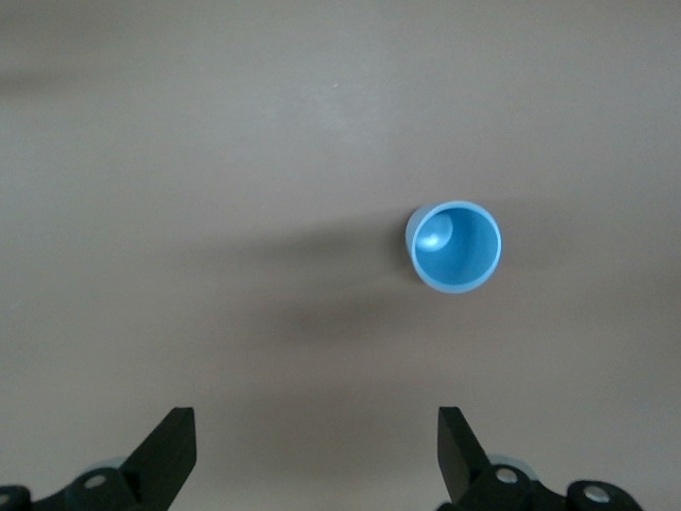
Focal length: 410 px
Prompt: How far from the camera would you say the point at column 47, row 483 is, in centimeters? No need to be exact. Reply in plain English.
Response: The point at column 47, row 483 sits 53 cm from the camera.

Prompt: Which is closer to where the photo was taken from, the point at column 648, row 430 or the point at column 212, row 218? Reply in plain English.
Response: Looking at the point at column 648, row 430 and the point at column 212, row 218, the camera sits closer to the point at column 212, row 218.

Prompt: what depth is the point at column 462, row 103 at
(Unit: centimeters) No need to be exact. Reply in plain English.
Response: As far as I can tell, the point at column 462, row 103 is 43 cm from the camera.

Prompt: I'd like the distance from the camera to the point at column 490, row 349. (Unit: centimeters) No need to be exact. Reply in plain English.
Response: The z-distance from the camera to the point at column 490, row 349 is 50 cm.

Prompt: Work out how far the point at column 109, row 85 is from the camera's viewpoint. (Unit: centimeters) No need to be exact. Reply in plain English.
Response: From where the picture was taken, the point at column 109, row 85 is about 41 cm away.

